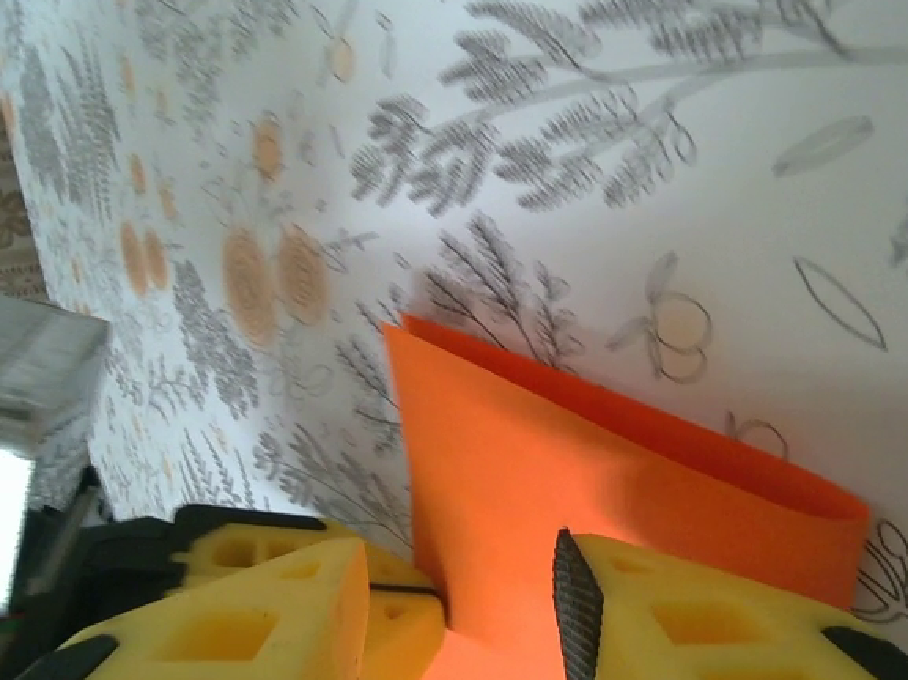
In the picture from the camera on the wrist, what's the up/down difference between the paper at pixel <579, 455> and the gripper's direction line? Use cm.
0.5 up

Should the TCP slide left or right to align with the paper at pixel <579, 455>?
right

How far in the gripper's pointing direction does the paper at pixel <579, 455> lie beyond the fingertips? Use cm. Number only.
2.0

